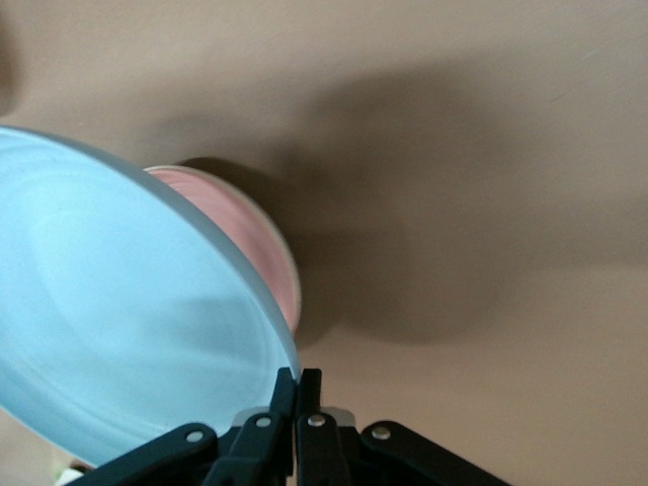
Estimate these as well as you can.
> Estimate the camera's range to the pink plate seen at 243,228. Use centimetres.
~27.8 cm
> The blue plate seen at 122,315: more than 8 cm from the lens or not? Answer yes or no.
yes
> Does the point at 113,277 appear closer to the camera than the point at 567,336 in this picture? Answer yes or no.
yes
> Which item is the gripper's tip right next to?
The rim of the blue dish
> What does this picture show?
A black gripper is at the edge of a light blue round dish, with a pink round dish partly hidden behind it on a plain beige surface.
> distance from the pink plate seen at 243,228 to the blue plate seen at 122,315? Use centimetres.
~11.0 cm
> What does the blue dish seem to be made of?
Plastic, by the look of it
